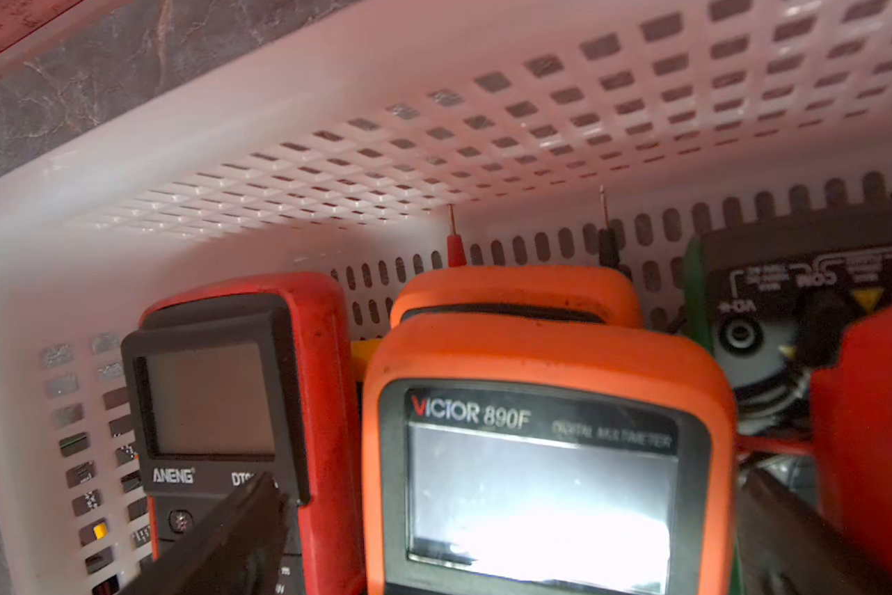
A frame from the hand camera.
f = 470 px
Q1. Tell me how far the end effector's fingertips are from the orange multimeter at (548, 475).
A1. 0.5 in

